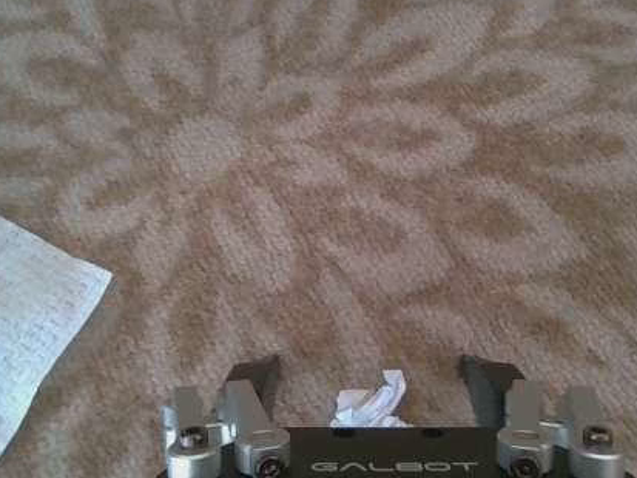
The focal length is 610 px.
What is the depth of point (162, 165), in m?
0.26
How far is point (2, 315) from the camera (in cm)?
23.0
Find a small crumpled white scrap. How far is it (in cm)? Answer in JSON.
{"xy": [370, 400], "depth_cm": 22.5}
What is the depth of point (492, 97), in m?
0.27
